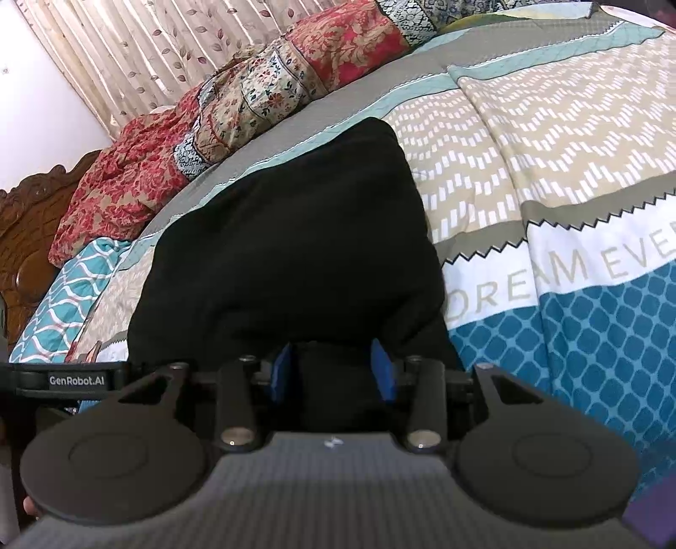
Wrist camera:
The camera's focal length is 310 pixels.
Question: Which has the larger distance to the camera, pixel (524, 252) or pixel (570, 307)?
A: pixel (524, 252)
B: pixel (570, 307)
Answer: A

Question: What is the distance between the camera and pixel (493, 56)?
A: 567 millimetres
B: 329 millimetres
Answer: B

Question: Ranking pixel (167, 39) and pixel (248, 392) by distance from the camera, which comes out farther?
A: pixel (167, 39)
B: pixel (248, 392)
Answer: A

